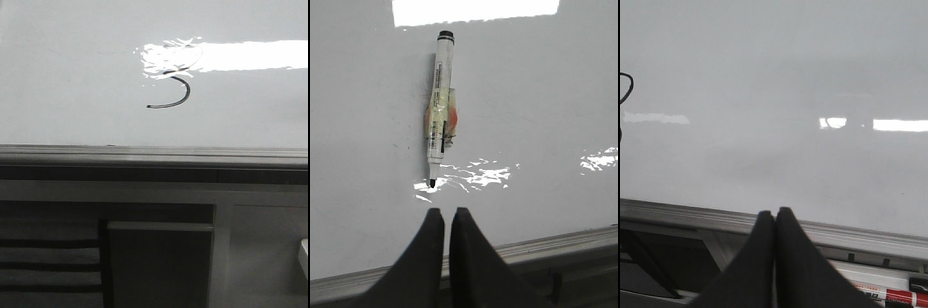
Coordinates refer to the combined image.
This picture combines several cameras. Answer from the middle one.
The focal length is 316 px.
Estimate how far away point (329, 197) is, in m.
0.27
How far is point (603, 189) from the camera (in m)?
0.32
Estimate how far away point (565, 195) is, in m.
0.31
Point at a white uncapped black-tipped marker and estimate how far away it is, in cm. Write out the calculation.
Position in the image: (439, 109)
Edges: (432, 187), (445, 31)
Size in the image = √((445 − 432)² + (187 − 31)²) = 157 px
Real size ≈ 13.5 cm
Distance = focal length × real size ÷ size in the image = 316 × 13.5 ÷ 157 = 27.2 cm
